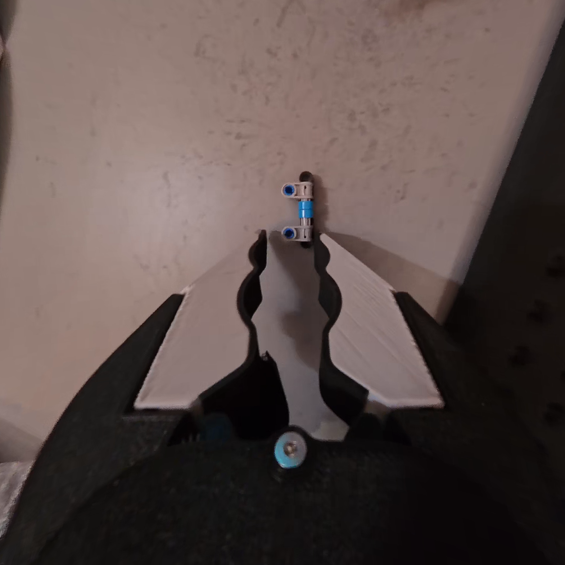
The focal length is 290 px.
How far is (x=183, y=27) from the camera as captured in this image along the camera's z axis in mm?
146

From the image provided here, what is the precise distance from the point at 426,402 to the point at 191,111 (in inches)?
6.72

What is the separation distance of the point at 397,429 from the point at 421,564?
23 millimetres

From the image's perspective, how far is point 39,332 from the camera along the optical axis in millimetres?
194

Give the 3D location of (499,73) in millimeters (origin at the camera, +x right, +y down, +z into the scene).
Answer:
(105, -101, 128)

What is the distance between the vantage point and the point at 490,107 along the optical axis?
13.1 cm

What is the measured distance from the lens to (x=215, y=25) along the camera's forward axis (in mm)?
144

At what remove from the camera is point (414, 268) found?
151mm

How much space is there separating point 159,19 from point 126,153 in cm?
7.3

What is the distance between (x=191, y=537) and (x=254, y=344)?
0.04 meters

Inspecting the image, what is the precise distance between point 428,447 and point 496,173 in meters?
0.14

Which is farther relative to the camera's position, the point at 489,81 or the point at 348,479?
the point at 489,81

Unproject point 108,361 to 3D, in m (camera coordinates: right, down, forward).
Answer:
(-0.043, 0.019, 0.076)

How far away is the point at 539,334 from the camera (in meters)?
0.13

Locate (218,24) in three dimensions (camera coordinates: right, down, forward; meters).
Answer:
(-0.033, -0.136, 0.144)

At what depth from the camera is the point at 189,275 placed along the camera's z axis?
17.2 cm

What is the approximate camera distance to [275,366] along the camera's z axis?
0.17 metres

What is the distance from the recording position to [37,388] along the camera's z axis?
0.661 feet
